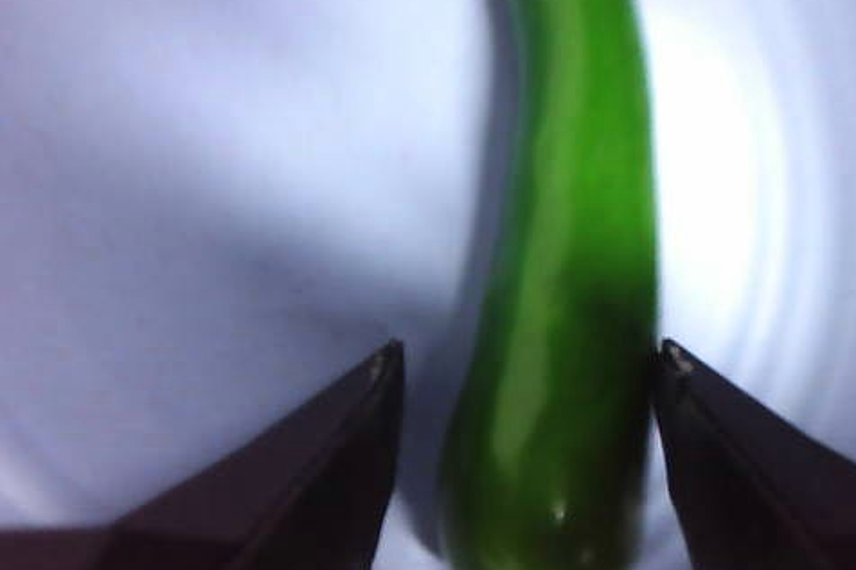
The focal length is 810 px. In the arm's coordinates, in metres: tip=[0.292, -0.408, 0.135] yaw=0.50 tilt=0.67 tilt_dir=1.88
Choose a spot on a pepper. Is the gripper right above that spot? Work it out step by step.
Pepper: pixel (563, 293)
Going straight down, the gripper lands at: (525, 372)
Error right in the image ~ 0.008 m
Error up in the image ~ 0.014 m
Image right, in the arm's axes = (cos(yaw), sin(yaw)) = (cos(0.50), sin(0.50)) = (0.878, 0.479)
Image up, in the arm's axes = (-sin(yaw), cos(yaw)) = (-0.479, 0.878)
Move = error right * image right + error up * image up = 0.008 * (0.878, 0.479) + 0.014 * (-0.479, 0.878) = (0.000, 0.016) m
New position = tip + move = (0.292, -0.408) + (0.000, 0.016) = (0.292, -0.392) m
Length of the move = sqrt(0.000**2 + 0.016**2) = 0.016 m
Lined up (within 0.02 m)? 0.016 < 0.02, so yes
